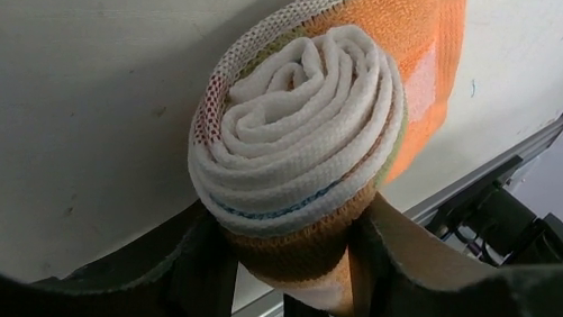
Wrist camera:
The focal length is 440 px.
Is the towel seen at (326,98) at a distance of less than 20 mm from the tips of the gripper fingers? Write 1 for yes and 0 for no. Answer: 0
